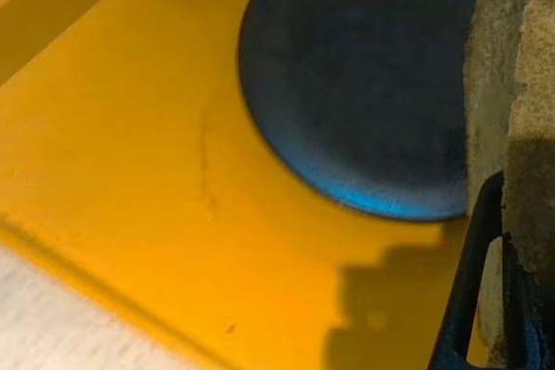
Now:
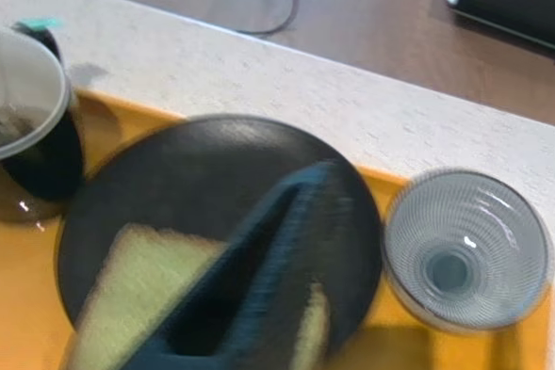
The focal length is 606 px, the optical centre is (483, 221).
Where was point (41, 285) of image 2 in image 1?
[220, 43]
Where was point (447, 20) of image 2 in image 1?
out of view
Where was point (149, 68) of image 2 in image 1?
out of view
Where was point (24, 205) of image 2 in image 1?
out of view
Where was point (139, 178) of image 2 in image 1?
out of view
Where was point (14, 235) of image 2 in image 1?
out of view
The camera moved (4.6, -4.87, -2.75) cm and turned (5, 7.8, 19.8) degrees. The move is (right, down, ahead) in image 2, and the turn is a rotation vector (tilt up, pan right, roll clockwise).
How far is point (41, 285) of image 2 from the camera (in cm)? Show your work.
In image 1: (220, 43)
Lens distortion: too large to triangulate
Estimated depth ≈ 37.1 cm
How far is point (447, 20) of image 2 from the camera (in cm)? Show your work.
In image 1: out of view, so can't triangulate
Estimated depth ≈ 170.3 cm
